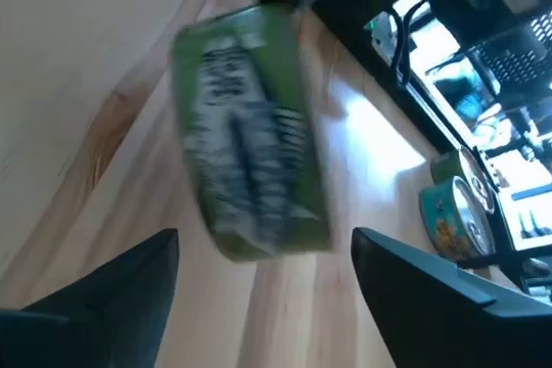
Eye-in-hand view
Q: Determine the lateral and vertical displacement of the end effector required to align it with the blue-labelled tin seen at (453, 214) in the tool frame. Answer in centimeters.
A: Shift 19 cm right and 8 cm down.
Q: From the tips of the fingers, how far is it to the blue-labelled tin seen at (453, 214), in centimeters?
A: Close to 28 cm.
